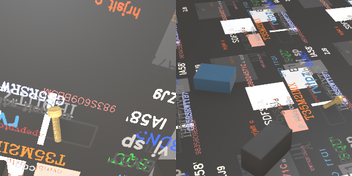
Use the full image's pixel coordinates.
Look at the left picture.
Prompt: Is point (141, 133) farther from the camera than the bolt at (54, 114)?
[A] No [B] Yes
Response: B

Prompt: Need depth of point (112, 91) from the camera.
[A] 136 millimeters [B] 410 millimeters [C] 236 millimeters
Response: C

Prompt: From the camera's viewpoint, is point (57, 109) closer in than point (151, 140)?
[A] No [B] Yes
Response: B

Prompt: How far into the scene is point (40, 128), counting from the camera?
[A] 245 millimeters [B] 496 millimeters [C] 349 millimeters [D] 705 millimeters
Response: A

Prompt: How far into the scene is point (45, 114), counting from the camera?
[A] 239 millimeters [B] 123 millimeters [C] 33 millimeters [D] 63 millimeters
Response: A

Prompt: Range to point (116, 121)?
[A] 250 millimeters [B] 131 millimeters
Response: A

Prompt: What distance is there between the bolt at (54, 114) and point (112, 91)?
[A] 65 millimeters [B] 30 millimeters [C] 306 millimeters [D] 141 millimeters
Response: A

